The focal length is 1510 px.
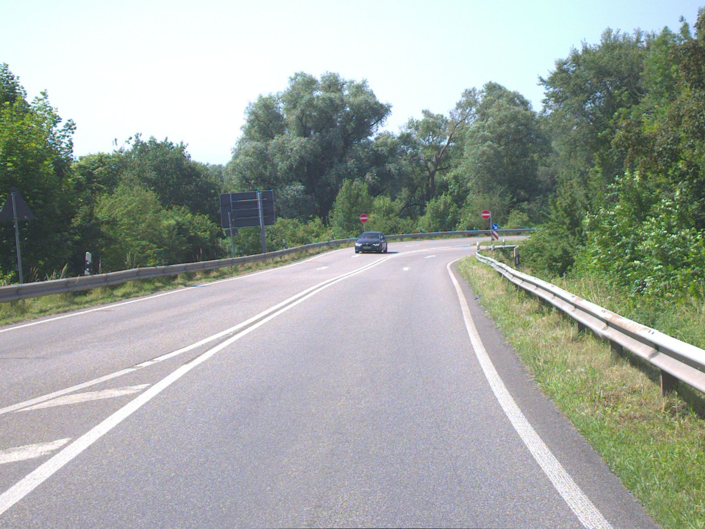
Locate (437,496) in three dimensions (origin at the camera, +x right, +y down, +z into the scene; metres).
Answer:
(0.53, 1.42, 9.34)

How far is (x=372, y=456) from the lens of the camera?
10.7 meters

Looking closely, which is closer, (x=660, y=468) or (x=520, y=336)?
(x=660, y=468)

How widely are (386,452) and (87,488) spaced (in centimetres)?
249

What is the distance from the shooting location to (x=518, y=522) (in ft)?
27.2

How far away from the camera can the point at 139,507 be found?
8.74 meters

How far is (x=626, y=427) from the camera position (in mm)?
12145

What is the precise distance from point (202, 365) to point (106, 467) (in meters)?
8.16

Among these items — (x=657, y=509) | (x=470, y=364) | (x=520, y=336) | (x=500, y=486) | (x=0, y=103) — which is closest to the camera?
(x=657, y=509)

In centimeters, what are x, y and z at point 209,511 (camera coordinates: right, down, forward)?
(-81, 139, 861)

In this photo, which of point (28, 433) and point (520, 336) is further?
point (520, 336)

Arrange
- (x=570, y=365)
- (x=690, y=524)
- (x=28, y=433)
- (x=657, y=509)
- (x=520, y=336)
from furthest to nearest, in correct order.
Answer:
(x=520, y=336) > (x=570, y=365) > (x=28, y=433) > (x=657, y=509) > (x=690, y=524)

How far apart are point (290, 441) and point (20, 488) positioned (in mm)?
2593

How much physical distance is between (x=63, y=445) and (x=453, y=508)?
12.0 feet

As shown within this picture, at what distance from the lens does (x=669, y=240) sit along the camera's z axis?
33331 mm

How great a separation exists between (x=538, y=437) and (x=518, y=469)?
168cm

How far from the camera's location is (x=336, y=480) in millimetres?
9697

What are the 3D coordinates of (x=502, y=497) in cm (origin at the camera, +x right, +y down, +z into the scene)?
(90, 140, 910)

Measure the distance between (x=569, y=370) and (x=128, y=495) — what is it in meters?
8.03

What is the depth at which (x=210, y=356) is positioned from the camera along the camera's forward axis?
19.8 meters

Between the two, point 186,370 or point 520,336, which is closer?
point 186,370

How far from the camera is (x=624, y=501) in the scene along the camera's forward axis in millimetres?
8980

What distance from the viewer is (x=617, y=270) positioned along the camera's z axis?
41.1 m
